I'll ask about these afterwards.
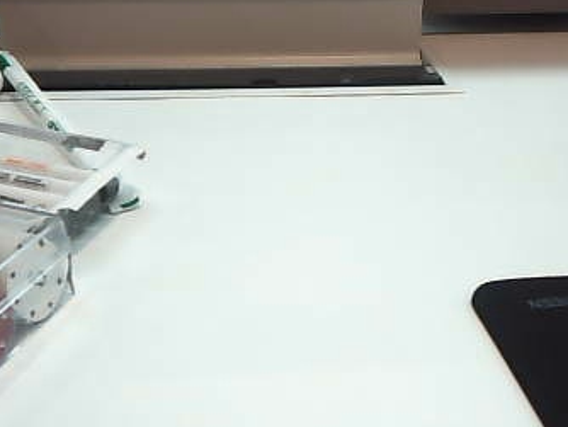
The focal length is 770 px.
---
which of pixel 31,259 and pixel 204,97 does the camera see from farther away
pixel 204,97

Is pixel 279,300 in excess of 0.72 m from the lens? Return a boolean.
false

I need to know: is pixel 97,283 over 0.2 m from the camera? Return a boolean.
true

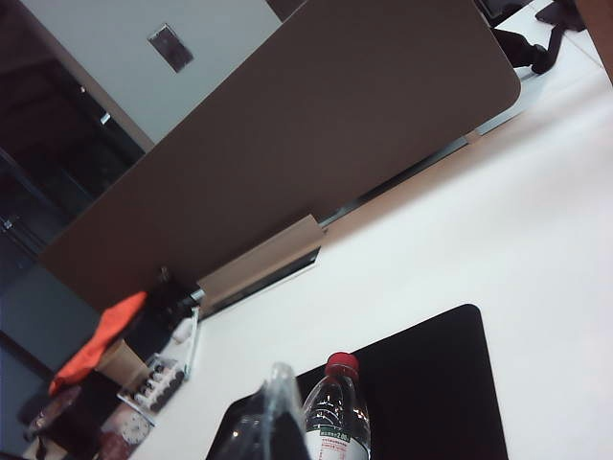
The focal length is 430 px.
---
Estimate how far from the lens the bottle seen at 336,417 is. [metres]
0.352

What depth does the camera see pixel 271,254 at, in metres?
0.923

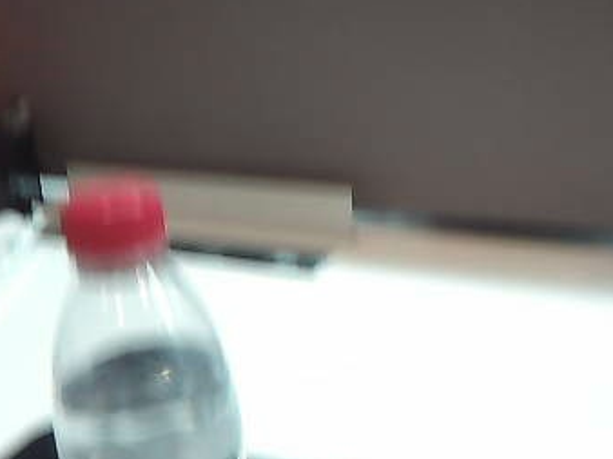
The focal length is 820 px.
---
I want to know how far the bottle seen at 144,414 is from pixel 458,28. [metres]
0.566

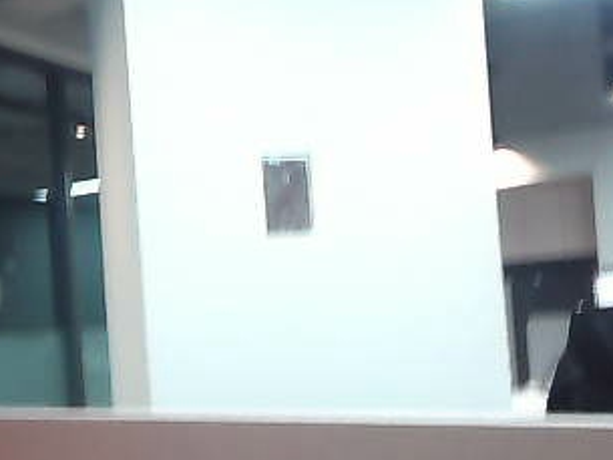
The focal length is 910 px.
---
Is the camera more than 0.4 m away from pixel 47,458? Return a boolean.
true

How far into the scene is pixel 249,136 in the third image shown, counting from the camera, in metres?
0.881

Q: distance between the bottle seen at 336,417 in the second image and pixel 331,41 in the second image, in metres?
0.555

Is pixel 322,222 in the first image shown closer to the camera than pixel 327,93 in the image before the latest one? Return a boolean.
true

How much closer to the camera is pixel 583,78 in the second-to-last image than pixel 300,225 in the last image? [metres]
1.640

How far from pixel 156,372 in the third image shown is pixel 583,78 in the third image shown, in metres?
0.558

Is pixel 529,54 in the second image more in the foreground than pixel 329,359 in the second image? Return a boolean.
false

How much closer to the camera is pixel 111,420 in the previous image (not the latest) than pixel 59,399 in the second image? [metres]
0.499

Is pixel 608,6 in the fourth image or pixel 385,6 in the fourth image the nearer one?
pixel 385,6 in the fourth image

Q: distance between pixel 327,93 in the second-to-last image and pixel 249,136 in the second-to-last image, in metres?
0.108

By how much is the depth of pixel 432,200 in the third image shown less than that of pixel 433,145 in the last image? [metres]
1.683

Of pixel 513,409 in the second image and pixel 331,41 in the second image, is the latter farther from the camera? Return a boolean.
true

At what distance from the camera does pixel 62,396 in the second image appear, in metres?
0.774

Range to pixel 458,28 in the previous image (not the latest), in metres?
0.738

